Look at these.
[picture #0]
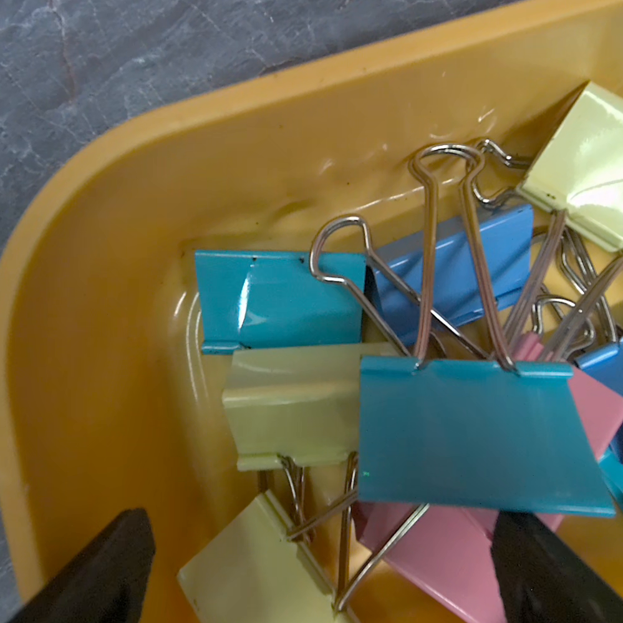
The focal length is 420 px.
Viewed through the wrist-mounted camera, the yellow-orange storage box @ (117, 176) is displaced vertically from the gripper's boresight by 7 centimetres up.
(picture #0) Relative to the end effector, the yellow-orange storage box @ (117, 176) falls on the left.
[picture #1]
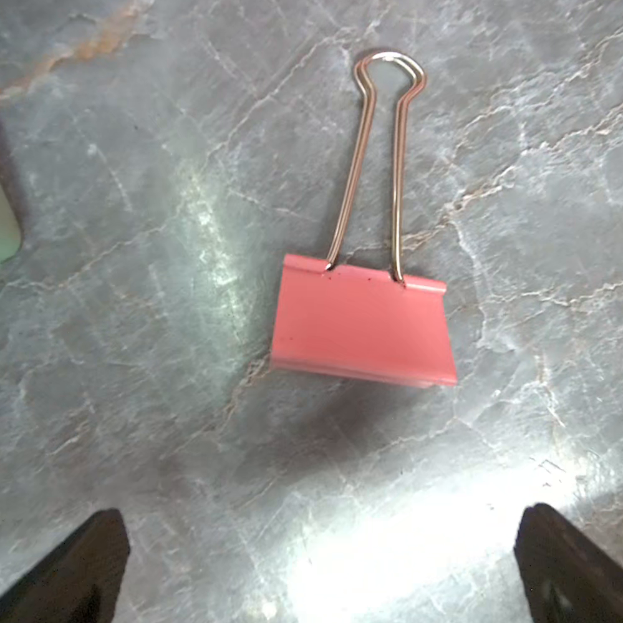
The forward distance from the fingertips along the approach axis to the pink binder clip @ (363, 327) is 4 centimetres.
